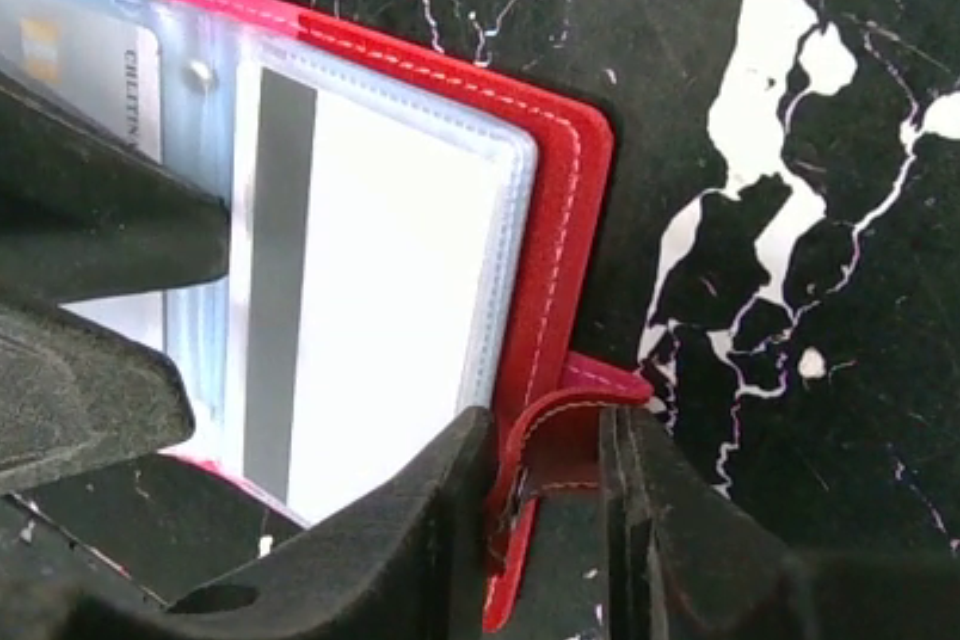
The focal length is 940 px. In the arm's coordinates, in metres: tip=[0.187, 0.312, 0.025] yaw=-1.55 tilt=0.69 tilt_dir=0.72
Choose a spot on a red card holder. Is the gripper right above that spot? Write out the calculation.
Red card holder: pixel (552, 392)
Where the gripper would land: (547, 422)
Gap right in the image ~ -0.001 m
Gap up in the image ~ 0.004 m
Image right, in the arm's axes = (cos(yaw), sin(yaw)) = (cos(-1.55), sin(-1.55)) = (0.021, -1.000)
Image up, in the arm's axes = (-sin(yaw), cos(yaw)) = (1.000, 0.021)
Move = gap right * image right + gap up * image up = -0.001 * (0.021, -1.000) + 0.004 * (1.000, 0.021) = (0.004, 0.001) m
Target = tip + move = (0.187, 0.312) + (0.004, 0.001) = (0.191, 0.313) m
Length of the move = sqrt(0.004**2 + 0.001**2) = 0.004 m
Lined up (within 0.02 m)? 0.004 < 0.02, so yes
